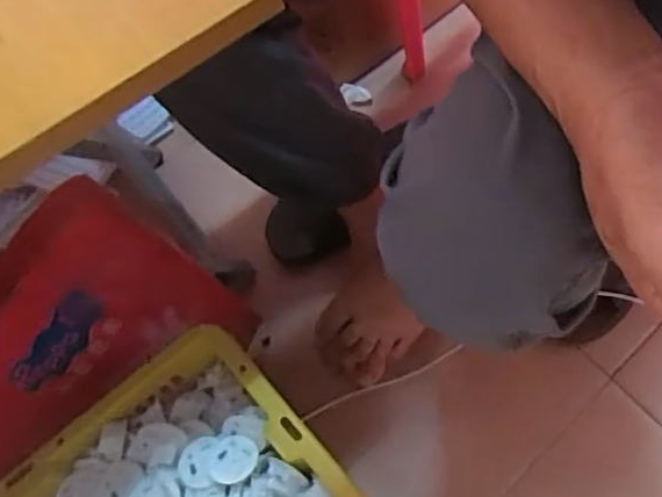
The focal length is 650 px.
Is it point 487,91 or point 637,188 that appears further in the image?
point 487,91

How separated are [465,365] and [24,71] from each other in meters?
0.505

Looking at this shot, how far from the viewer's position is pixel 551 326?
0.937 ft

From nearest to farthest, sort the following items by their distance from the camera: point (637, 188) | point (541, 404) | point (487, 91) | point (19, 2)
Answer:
1. point (637, 188)
2. point (487, 91)
3. point (19, 2)
4. point (541, 404)

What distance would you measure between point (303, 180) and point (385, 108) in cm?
27.6

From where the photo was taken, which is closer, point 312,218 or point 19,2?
point 19,2

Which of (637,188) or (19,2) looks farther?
(19,2)

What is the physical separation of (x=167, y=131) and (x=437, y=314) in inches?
28.30

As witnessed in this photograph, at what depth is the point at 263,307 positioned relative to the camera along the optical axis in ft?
2.627

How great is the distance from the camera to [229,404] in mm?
540

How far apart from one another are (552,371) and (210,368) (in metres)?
0.350

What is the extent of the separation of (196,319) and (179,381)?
92mm

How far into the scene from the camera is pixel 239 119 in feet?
1.883

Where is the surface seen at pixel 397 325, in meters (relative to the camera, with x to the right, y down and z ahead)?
(0.075, 0.078, 0.680)

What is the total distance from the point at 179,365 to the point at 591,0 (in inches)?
16.18

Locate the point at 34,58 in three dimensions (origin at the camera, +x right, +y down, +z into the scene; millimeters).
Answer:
(-128, -88, 334)

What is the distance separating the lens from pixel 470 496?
66.2cm

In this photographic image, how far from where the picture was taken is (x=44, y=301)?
0.559 m

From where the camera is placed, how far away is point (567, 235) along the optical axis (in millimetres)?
264

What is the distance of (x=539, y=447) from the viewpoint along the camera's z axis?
0.667m

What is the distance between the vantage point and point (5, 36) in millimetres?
356

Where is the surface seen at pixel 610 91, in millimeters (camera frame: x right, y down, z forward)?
(106, -60, 227)

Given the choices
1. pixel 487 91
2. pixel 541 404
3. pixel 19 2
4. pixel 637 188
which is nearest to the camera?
pixel 637 188
